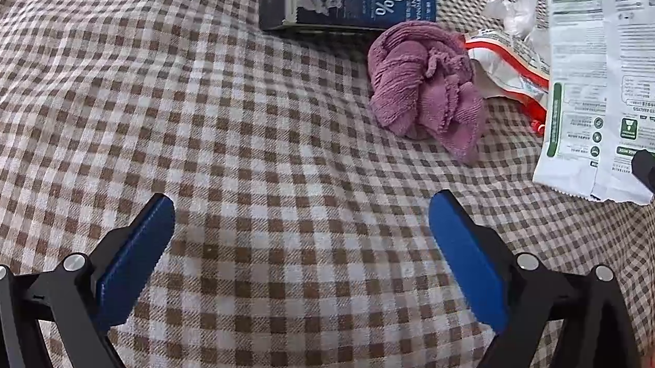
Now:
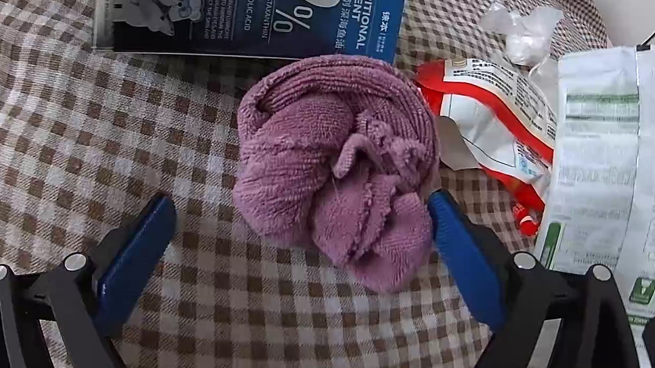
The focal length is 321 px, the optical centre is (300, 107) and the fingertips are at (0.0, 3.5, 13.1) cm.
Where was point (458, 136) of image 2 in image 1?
[482, 71]
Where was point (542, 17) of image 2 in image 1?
[527, 0]
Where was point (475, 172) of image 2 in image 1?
[498, 99]
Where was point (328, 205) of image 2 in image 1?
[427, 94]
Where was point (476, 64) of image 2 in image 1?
[484, 31]
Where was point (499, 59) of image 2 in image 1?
[500, 35]
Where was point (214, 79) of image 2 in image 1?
[334, 52]
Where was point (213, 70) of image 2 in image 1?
[331, 48]
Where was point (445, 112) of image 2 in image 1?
[472, 57]
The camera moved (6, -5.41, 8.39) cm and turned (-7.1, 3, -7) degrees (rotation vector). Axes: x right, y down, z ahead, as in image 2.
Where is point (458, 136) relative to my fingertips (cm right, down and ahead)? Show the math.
Match in image 1: (482, 71)
Lens distortion: large, but it mostly cancels out here
With the camera's turn undone = (482, 71) rotated by (7.1, -3, 7) degrees = (469, 53)
Disparity in y = 53 - 136 = -83 px
Pixels from centre = 53 - 107 = -54 px
Depth = (focal length * move down - pixels from centre * move ahead) / disparity = (321 * (-5.41) - (-54) * 8.39) / (-83) = (-1736.61 - (-453.06)) / (-83) = -1283.55 / (-83) = 15.5 cm
Right of the camera: about 8.4 cm
Down from the camera: about 1.5 cm
Offset = (right, down, depth) - fingertips = (8.4, 1.5, 15.5) - (0.0, 3.5, 13.1) = (8.4, -2.0, 2.4) cm
If I closed now, would that point be between the fingertips? no
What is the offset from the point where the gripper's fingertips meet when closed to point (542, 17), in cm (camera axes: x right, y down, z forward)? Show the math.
Match in image 1: (527, 0)
Lens distortion: too large to triangulate
Depth: about 22.4 cm
Right of the camera: about 22.3 cm
Down from the camera: about -8.2 cm
Offset = (right, down, depth) - fingertips = (22.3, -8.2, 22.4) - (0.0, 3.5, 13.1) = (22.3, -11.7, 9.3) cm
If I closed now, would that point be between the fingertips? no
